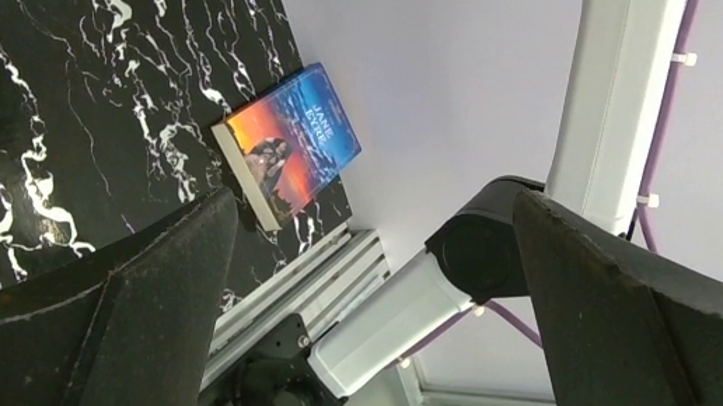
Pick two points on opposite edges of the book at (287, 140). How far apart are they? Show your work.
Actual span ≈ 14.7 cm
Opposite edges: (261, 97), (319, 191)
Apparent span = √((319 - 261)² + (191 - 97)²) = 110 px
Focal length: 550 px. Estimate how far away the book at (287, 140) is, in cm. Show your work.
Distance = focal length × actual span / apparent span = 550 × 14.7 / 110 = 73.5 cm
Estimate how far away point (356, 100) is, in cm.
80.6
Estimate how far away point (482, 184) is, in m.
0.757
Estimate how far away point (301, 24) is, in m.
0.799
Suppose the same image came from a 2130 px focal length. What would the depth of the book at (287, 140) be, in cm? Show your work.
Distance = focal length × actual span / apparent span = 2130 × 14.7 / 110 = 284.6 cm
